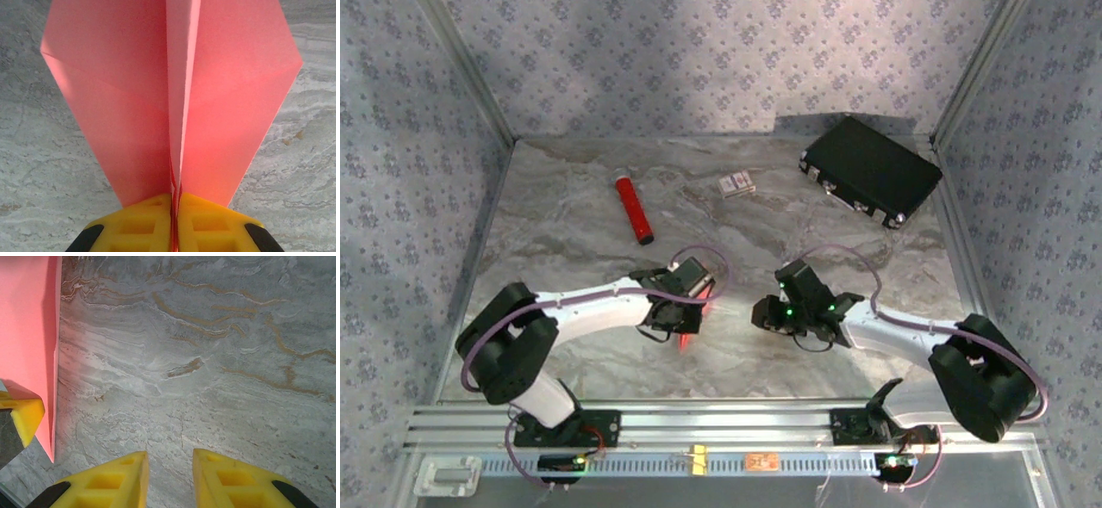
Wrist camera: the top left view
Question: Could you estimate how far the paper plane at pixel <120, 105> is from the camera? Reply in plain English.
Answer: The paper plane at pixel <120, 105> has a depth from the camera of 6.7 centimeters.

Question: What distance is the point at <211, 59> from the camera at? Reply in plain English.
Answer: The point at <211, 59> lies at roughly 6.4 centimeters from the camera.

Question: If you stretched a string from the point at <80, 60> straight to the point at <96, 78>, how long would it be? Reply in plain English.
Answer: The distance of the point at <80, 60> from the point at <96, 78> is about 0.7 centimeters.

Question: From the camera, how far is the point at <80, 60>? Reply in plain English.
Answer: Along the camera's viewing axis, the point at <80, 60> is 6.2 centimeters out.

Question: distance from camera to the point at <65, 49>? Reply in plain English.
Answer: The point at <65, 49> is at a depth of 6.1 centimeters.

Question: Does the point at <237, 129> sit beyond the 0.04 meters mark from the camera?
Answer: Yes.

